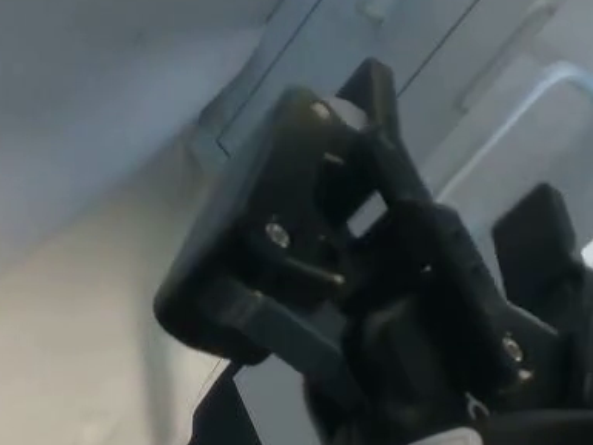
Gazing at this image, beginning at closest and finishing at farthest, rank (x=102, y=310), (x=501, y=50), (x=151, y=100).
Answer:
(x=501, y=50)
(x=151, y=100)
(x=102, y=310)

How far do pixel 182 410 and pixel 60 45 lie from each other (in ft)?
1.754

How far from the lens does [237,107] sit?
0.585 metres

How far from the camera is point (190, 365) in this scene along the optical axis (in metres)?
0.861

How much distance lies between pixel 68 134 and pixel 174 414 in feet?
1.574

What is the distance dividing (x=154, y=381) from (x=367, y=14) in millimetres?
453

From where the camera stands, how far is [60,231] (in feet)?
1.949

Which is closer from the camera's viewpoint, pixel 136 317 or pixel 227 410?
pixel 136 317

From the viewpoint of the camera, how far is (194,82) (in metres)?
0.545

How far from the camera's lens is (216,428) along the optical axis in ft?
3.639

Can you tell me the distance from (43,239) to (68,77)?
10.5 centimetres

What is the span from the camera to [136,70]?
1.696 ft

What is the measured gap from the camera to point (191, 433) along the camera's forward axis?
1017mm

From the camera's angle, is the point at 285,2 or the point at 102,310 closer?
the point at 285,2

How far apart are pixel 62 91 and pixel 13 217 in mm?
83

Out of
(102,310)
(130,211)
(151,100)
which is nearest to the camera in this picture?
(151,100)

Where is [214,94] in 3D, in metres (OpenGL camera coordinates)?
(-0.047, 0.074, -0.555)

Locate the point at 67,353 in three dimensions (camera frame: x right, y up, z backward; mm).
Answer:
(-177, -101, -724)

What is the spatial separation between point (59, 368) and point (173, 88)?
0.973ft

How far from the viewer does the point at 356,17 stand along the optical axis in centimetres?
53.7

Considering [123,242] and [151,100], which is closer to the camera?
[151,100]

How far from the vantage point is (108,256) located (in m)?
0.651

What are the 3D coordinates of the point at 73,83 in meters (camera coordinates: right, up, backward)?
(-0.115, 0.071, -0.496)
